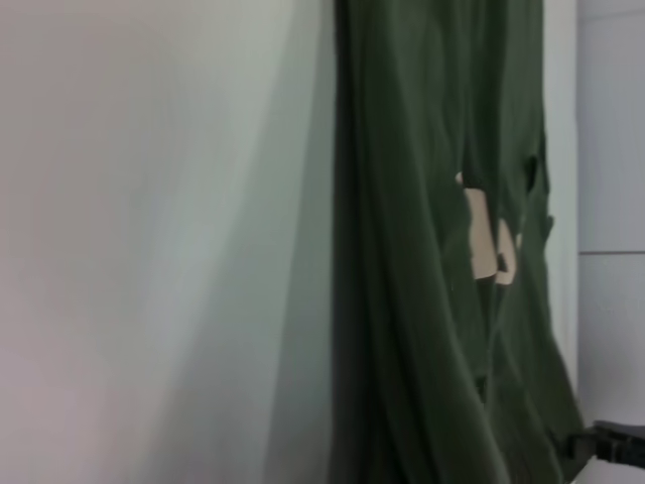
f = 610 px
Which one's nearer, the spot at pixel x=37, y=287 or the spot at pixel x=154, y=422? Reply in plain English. Between the spot at pixel x=37, y=287 and the spot at pixel x=154, y=422, the one more in the foreground is the spot at pixel x=37, y=287.
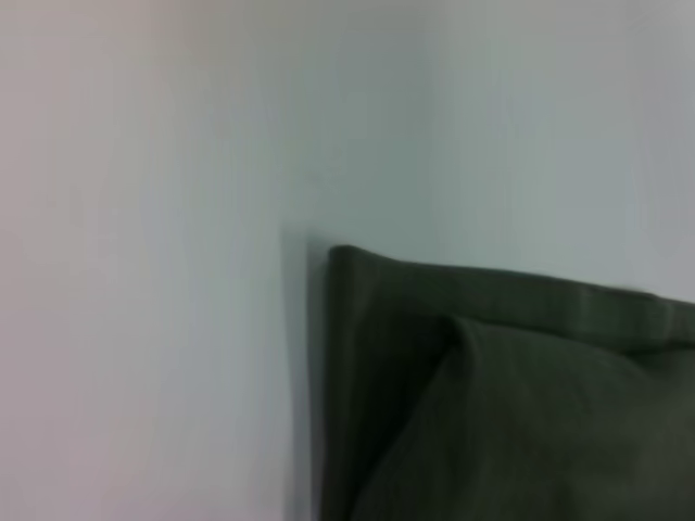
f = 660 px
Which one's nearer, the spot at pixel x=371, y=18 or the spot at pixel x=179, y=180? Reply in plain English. Between the spot at pixel x=371, y=18 and the spot at pixel x=179, y=180, the one more in the foreground is the spot at pixel x=179, y=180.
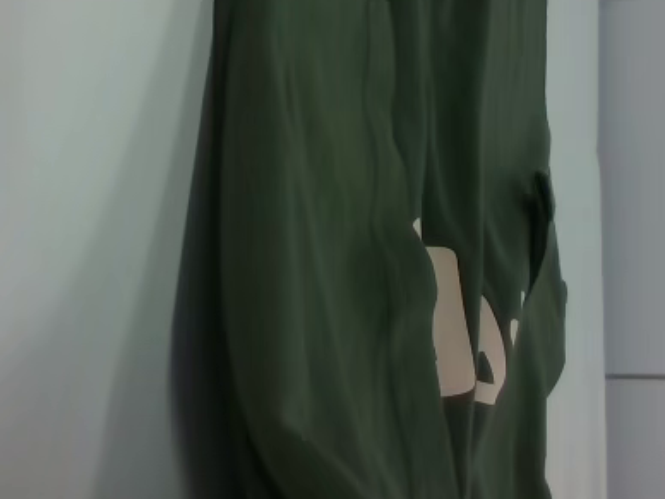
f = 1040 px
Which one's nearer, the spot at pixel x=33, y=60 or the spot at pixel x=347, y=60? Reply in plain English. Between the spot at pixel x=33, y=60 and the spot at pixel x=347, y=60, the one more in the foreground is the spot at pixel x=33, y=60.
